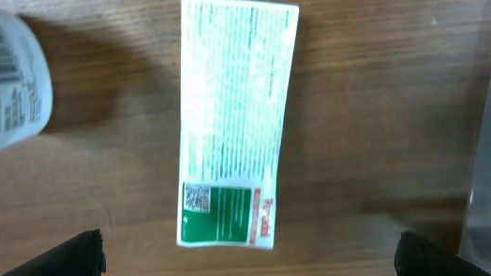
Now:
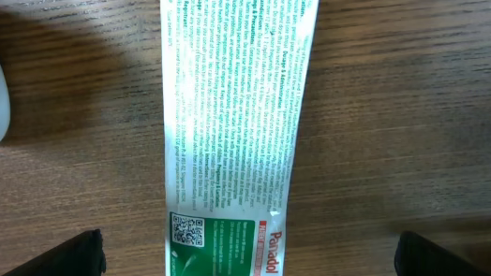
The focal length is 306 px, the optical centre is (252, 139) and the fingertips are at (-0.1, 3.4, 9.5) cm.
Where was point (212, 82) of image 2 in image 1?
[218, 79]
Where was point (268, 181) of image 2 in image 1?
[261, 156]
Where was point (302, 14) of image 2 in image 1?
[286, 29]
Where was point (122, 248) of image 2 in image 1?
[139, 224]
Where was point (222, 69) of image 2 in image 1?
[226, 69]
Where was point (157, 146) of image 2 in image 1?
[172, 135]
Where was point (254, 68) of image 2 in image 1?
[250, 69]
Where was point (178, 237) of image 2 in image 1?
[188, 204]
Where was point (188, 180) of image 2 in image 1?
[198, 155]
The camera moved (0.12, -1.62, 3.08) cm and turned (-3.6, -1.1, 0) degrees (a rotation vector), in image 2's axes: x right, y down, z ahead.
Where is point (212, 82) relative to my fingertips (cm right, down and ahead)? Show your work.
Same point in image 1: (218, 79)
Lens distortion: small
Without the rotation = (218, 79) rotated by (3.6, 1.1, 0) degrees = (223, 59)
Parallax in y = 59 - 82 = -23 px
Pixels from centre = 59 - 139 = -80 px
Depth = (focal length * move down - pixels from centre * move ahead) / parallax = (306 * (-1.62) - (-80) * 3.08) / (-23) = (-495.72 - (-246.4)) / (-23) = -249.32 / (-23) = 10.8 cm
Right of the camera = (x - centre x) * depth / focal length = (212 - 252) * 10.8 / 306 = -1.4 cm
Down from the camera = (y - centre y) * depth / focal length = (82 - 139) * 10.8 / 306 = -2.0 cm
From the fingertips = (right, down, depth) - fingertips = (-1.4, -2.0, 10.8) - (-0.1, 3.4, 9.5) = (-1.3, -5.4, 1.3) cm
Would the fingertips close on that exact spot? no
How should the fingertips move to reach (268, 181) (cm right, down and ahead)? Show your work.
Same point in image 1: (261, 156)
Lens distortion: small
Without the rotation = (261, 156) rotated by (3.6, 1.1, 0) degrees = (267, 137)
Parallax in y = 137 - 181 = -44 px
Pixels from centre = 137 - 139 = -2 px
Depth = (focal length * move down - pixels from centre * move ahead) / parallax = (306 * (-1.62) - (-2) * 3.08) / (-44) = (-495.72 - (-6.16)) / (-44) = -489.56 / (-44) = 11.1 cm
Right of the camera = (x - centre x) * depth / focal length = (268 - 252) * 11.1 / 306 = 0.6 cm
Down from the camera = (y - centre y) * depth / focal length = (181 - 139) * 11.1 / 306 = 1.5 cm
From the fingertips = (right, down, depth) - fingertips = (0.6, 1.5, 11.1) - (-0.1, 3.4, 9.5) = (0.7, -1.9, 1.6) cm
Would the fingertips close on that exact spot? no
